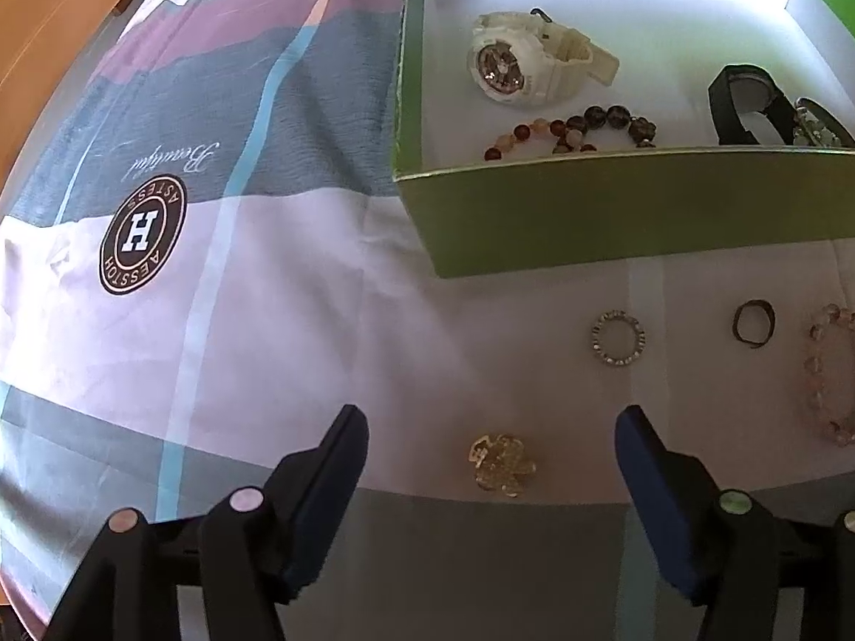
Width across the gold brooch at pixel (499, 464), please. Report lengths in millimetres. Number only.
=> 25
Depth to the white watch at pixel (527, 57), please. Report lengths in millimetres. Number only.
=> 188
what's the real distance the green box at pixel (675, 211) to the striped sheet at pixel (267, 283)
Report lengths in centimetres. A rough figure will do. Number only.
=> 18
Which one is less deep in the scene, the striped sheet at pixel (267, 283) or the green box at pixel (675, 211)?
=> green box
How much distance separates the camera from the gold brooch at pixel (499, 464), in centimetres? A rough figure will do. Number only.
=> 16
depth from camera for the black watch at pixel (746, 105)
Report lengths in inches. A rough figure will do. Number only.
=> 8
